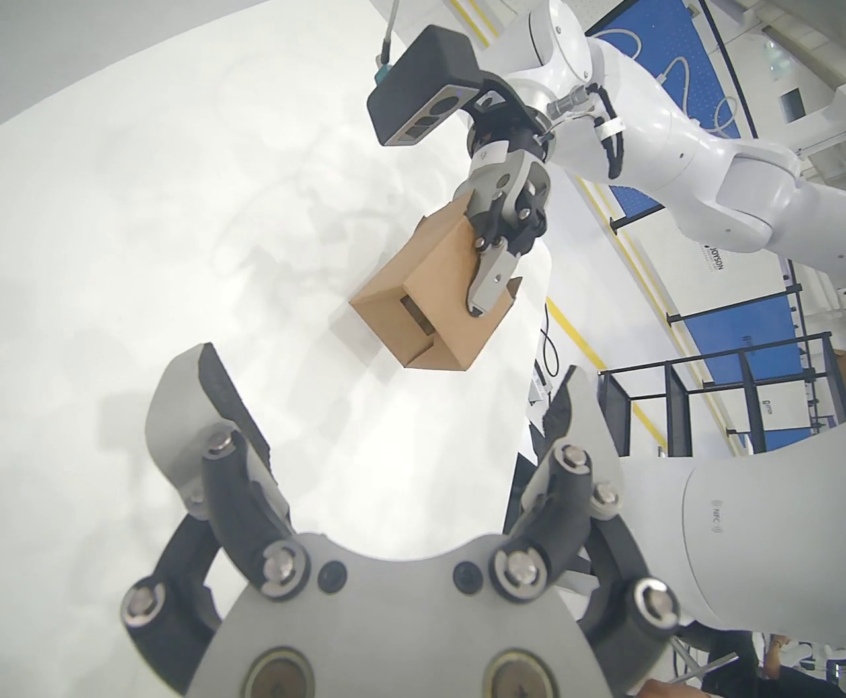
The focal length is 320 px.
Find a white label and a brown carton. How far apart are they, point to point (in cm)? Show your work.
White label: pixel (492, 153), depth ~ 23.4 cm
Brown carton: pixel (412, 304), depth ~ 21.2 cm
Gap in the image plane ~ 13.3 cm
Depth gap = 23.4 - 21.2 = 2.2 cm
Total distance = sqrt(gap in the image plane**2 + depth gap**2) = sqrt(13.3**2 + 2.2**2) = 13.5 cm
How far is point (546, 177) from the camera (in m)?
0.222
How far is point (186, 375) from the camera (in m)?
0.085
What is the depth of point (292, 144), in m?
0.312
